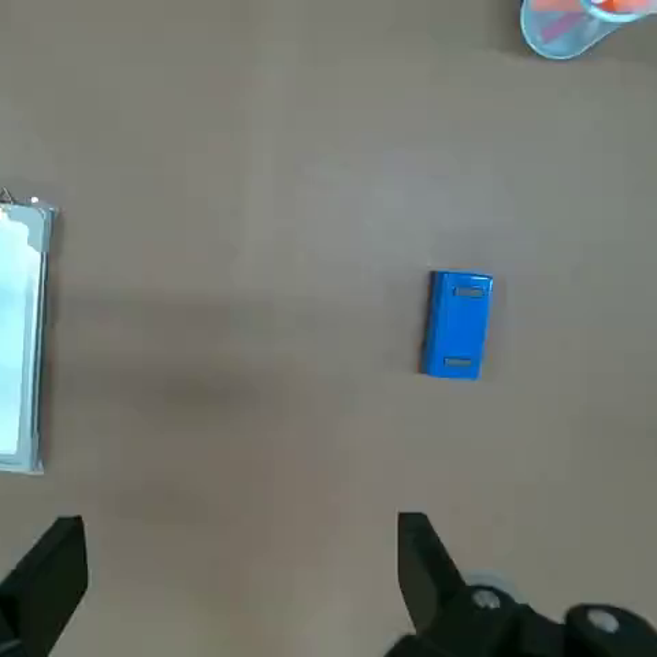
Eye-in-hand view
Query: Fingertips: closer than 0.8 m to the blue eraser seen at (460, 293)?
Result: yes
